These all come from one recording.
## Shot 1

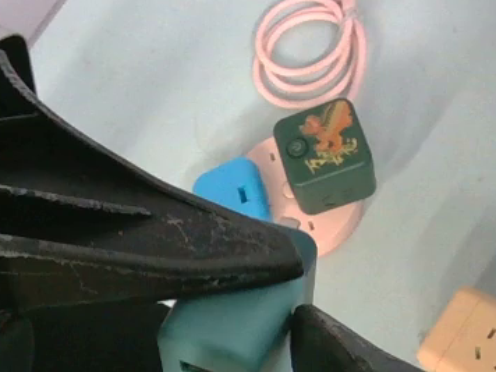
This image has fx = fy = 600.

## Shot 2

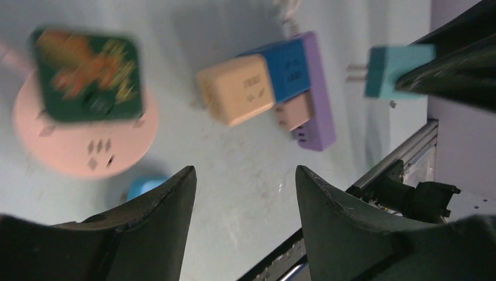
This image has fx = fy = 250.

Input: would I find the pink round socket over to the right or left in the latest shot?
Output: Left
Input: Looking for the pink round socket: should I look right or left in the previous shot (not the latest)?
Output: Right
